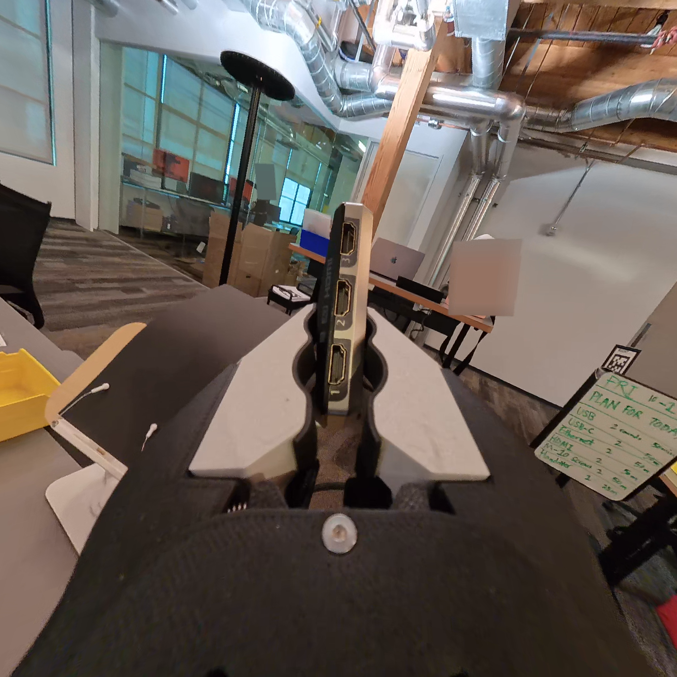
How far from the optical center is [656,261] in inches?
125.18

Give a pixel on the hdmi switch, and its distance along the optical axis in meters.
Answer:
(346, 304), 0.109 meters

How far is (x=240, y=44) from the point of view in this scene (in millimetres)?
2796

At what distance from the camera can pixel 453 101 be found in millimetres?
2307

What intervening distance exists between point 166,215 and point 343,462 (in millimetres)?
5153

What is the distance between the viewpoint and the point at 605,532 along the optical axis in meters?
2.015

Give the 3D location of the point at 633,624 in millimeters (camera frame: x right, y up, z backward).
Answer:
(1507, -1461, -1452)

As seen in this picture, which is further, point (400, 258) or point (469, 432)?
point (400, 258)

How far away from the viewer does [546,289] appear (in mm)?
3654

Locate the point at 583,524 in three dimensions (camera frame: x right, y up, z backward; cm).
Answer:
(173.7, -131.9, -201.7)

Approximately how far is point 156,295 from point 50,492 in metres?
3.015

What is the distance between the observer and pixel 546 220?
11.555 ft

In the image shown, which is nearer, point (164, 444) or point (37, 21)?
point (164, 444)

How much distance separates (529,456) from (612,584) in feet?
8.377

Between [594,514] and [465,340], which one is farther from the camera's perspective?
[465,340]

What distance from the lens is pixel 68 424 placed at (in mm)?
501

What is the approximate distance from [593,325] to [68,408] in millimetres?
4735

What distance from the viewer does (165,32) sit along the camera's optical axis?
10.320ft
